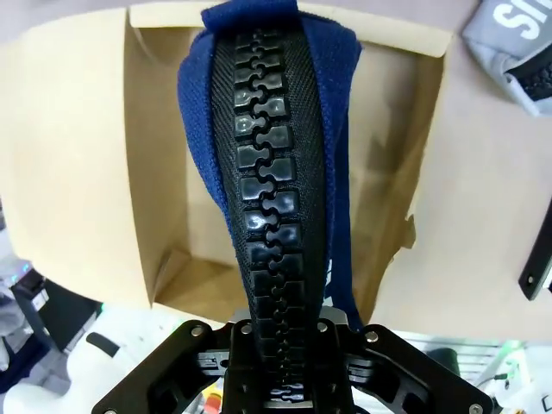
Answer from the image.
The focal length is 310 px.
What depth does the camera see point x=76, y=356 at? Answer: 14.4 in
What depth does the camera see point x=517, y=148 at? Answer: 8.1 in
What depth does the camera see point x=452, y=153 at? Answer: 8.9 in
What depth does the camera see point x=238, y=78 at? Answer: 2.5 in
